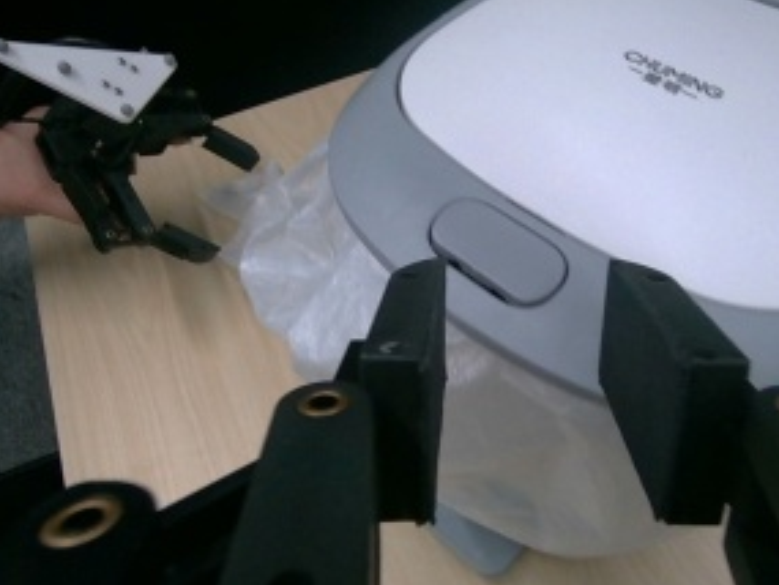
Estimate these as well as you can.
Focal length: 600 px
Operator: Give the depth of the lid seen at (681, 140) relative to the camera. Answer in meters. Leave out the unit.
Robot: 0.19
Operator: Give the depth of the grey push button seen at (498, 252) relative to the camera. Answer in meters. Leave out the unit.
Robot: 0.16
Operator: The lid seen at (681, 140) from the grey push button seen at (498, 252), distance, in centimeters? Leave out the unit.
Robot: 7
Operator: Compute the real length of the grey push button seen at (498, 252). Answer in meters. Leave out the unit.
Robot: 0.04
